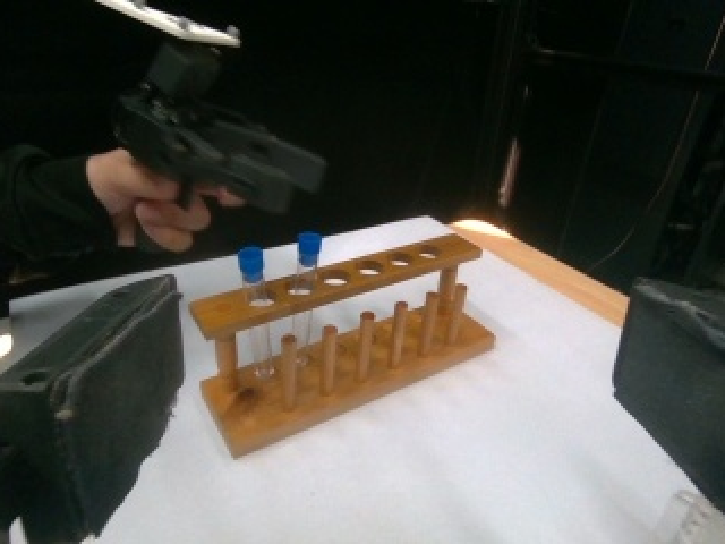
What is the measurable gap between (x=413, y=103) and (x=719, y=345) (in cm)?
146.0

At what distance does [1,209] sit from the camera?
0.336 metres

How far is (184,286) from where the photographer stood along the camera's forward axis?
499 mm

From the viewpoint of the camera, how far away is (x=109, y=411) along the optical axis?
0.233 ft

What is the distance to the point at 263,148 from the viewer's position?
1.158ft

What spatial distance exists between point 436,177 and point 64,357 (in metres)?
1.624

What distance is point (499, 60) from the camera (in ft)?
4.672

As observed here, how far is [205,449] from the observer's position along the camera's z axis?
32.2 cm

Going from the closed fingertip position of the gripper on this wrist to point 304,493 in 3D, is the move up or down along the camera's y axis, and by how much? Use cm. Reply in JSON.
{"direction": "down", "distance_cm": 12.7}

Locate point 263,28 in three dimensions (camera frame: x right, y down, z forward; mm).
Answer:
(-219, -541, 1082)

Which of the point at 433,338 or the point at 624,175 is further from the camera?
the point at 624,175

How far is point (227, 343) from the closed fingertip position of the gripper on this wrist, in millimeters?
236

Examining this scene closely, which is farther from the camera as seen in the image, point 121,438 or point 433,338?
point 433,338

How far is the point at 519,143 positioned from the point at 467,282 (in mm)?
1179

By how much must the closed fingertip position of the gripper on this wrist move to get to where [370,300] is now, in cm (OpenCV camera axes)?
(0.2, 2.0, 38.4)

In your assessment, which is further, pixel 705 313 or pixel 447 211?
pixel 447 211

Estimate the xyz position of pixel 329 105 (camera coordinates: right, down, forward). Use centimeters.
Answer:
(-8.7, -43.6, 128.5)

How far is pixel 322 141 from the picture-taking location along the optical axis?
132.5 cm

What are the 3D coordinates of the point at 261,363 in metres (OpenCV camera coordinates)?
(-0.075, 0.068, 0.364)

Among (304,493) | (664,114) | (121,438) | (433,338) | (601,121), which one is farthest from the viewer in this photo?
(601,121)

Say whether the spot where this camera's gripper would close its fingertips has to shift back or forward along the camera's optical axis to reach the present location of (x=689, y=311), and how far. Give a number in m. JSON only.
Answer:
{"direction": "back", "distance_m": 0.033}

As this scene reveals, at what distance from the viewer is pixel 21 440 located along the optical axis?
0.201 feet

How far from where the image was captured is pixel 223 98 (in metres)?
1.119

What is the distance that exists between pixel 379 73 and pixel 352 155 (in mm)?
229

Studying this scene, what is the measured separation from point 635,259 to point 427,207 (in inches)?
26.24

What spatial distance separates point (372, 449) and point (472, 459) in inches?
2.64

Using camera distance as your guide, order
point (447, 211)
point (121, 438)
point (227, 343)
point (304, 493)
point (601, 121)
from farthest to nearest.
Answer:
1. point (447, 211)
2. point (601, 121)
3. point (227, 343)
4. point (304, 493)
5. point (121, 438)
